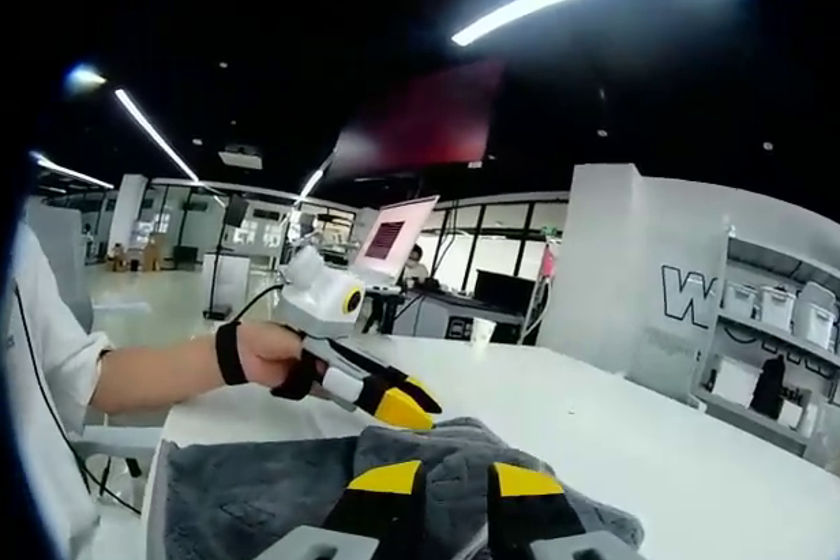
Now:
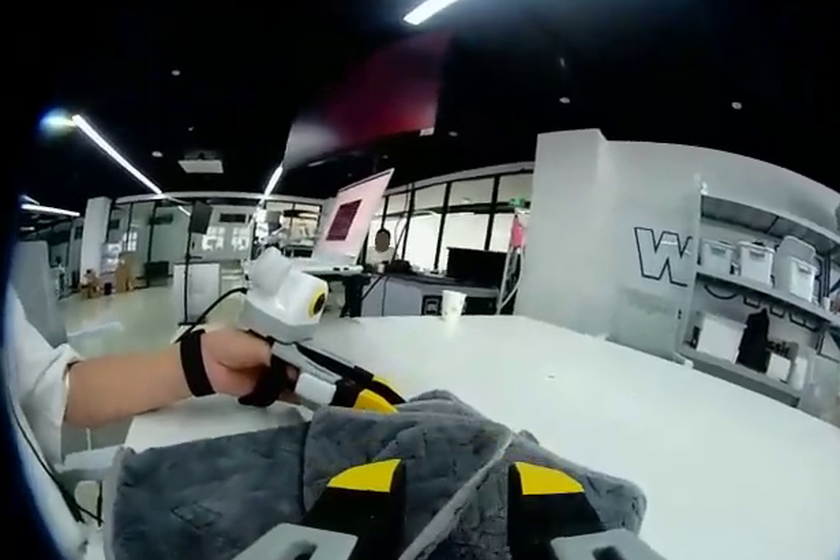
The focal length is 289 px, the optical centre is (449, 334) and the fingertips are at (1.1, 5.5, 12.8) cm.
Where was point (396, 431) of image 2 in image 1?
[441, 455]
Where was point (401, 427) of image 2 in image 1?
[445, 452]
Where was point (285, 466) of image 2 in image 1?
[332, 476]
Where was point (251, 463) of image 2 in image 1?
[299, 470]
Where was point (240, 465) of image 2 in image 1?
[288, 470]
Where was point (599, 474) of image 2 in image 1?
[606, 507]
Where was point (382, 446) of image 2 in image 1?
[426, 465]
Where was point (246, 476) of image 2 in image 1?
[294, 482]
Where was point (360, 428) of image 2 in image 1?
[405, 449]
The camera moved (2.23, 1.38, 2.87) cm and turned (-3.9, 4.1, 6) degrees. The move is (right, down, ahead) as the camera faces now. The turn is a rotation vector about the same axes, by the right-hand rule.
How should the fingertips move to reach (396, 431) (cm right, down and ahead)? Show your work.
Same point in image 1: (441, 455)
Lens distortion: too large to triangulate
Depth: about 18.1 cm
Right of the camera: about -3.5 cm
Down from the camera: about 6.4 cm
From the fingertips = (right, down, depth) - fingertips = (-3.5, 6.4, 18.1) - (1.1, 5.5, 12.8) = (-4.6, 0.9, 5.3) cm
Between the fingers? no
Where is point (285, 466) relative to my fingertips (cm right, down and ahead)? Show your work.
Same point in image 1: (332, 476)
Lens distortion: too large to triangulate
Depth: about 16.4 cm
Right of the camera: about -11.6 cm
Down from the camera: about 9.4 cm
From the fingertips = (right, down, depth) - fingertips = (-11.6, 9.4, 16.4) - (1.1, 5.5, 12.8) = (-12.7, 3.9, 3.6) cm
Between the fingers? no
